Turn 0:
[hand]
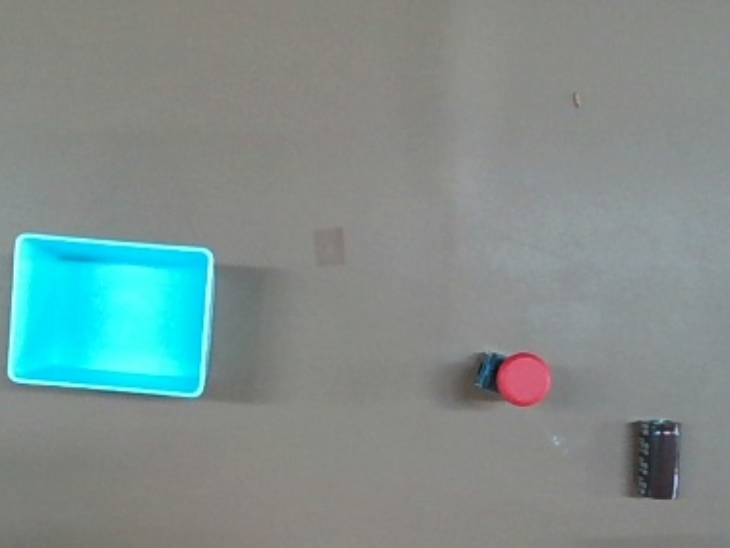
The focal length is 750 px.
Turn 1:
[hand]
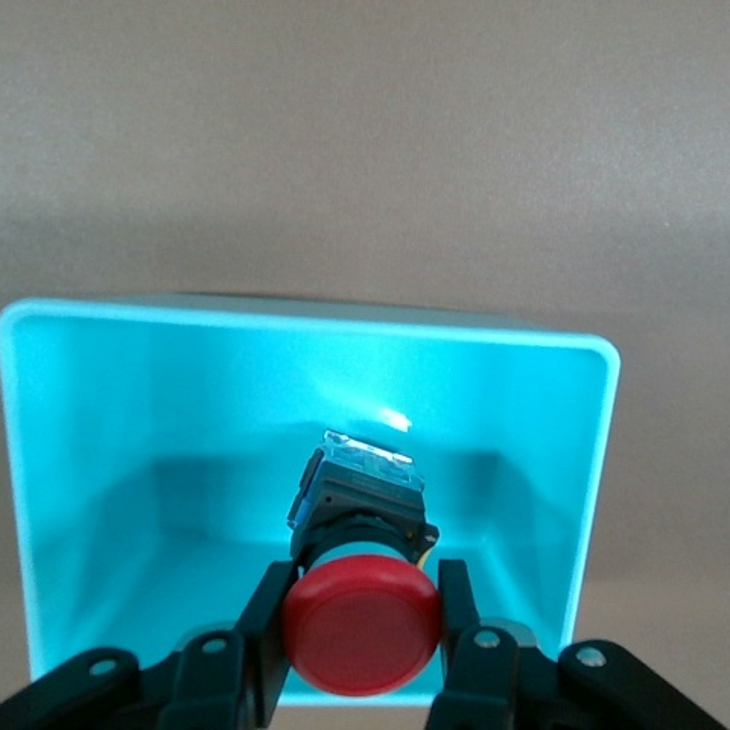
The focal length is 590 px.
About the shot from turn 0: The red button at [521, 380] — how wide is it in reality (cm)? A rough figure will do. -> Probably around 4 cm.
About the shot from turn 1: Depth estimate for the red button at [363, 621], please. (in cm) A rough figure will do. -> 13 cm.
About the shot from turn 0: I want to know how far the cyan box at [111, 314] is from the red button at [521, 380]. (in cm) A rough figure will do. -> It comes to 32 cm.
